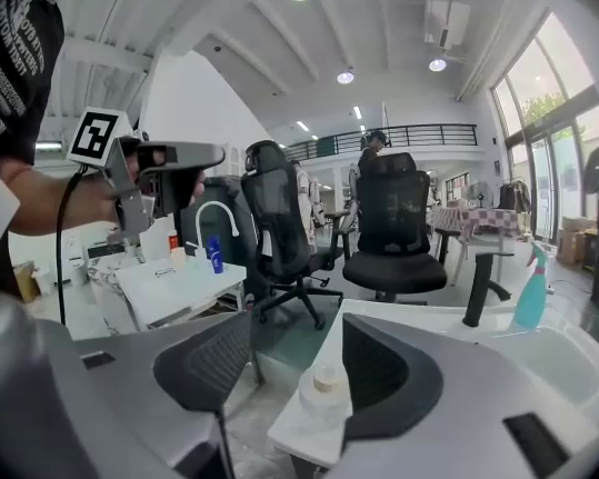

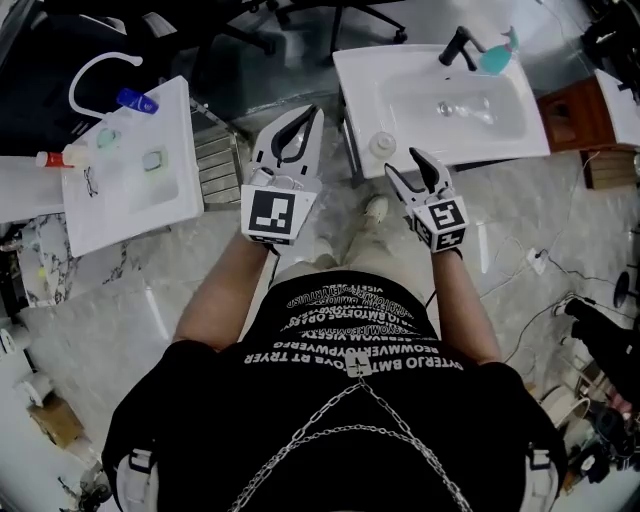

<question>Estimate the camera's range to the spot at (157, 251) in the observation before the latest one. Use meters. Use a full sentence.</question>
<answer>Looking through the camera, the spot at (157, 251) in the observation before the latest one is about 1.06 m away.</answer>
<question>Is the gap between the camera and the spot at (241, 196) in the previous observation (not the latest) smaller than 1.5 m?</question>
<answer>yes</answer>
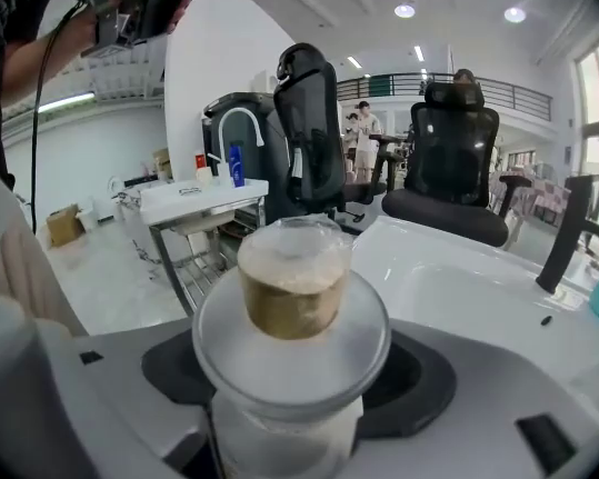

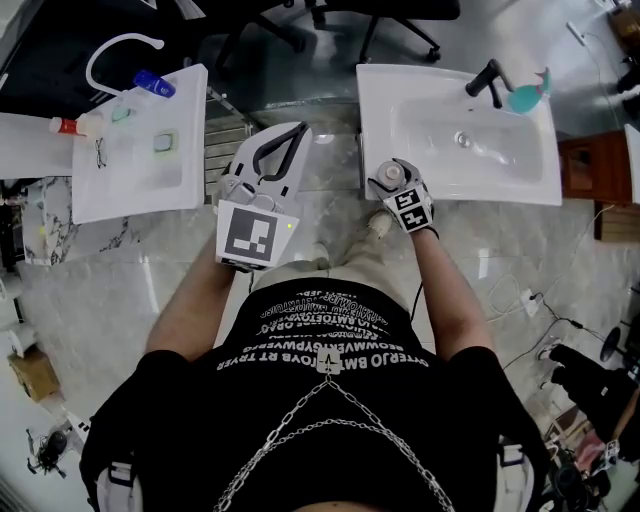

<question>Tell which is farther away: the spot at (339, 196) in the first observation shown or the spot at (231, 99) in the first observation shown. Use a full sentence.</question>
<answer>Ranking the spot at (339, 196) in the first observation shown and the spot at (231, 99) in the first observation shown by depth, the farther comes out as the spot at (339, 196) in the first observation shown.</answer>
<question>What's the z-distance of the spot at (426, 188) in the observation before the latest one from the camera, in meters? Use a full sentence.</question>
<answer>The camera sees the spot at (426, 188) in the observation before the latest one at a depth of 0.83 m.</answer>
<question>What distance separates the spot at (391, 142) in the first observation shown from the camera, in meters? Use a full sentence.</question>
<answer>The image puts the spot at (391, 142) in the first observation shown at a depth of 5.07 m.</answer>
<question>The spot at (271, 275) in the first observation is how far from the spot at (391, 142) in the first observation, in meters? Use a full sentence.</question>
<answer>The spot at (391, 142) in the first observation and the spot at (271, 275) in the first observation are 6.45 m apart.</answer>
